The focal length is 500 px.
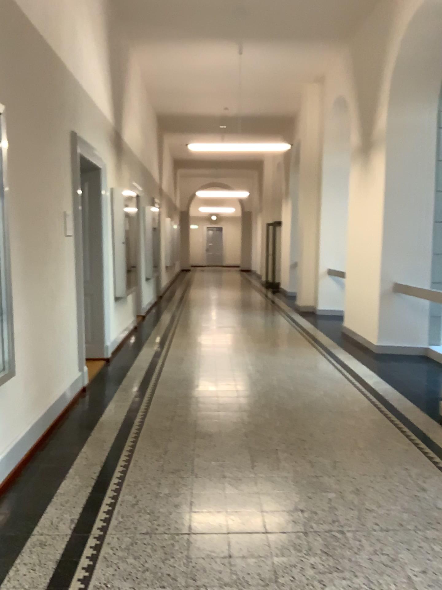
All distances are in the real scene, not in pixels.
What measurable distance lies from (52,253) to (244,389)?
2.22m

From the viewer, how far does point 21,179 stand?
3.24 metres

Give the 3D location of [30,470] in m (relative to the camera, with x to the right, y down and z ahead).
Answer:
(-1.23, 1.13, 3.18)

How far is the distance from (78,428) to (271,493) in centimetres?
172

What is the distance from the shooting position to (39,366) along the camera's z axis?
11.9 feet

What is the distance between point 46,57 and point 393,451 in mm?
3928

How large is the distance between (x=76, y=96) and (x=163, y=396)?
298 cm

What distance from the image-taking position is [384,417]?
418 centimetres

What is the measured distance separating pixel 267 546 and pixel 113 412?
7.10ft

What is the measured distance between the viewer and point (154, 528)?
8.44 feet

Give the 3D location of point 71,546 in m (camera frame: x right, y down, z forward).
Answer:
(-0.73, 1.23, 2.42)

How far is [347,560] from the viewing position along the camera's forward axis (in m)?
2.33

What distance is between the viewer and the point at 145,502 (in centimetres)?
281

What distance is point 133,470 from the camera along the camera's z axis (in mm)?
3205

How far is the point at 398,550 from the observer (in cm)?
240

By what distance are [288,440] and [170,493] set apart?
1.12 m

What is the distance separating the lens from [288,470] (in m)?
3.22

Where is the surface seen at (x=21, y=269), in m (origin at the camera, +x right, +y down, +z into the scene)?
(-1.32, -0.15, 3.25)
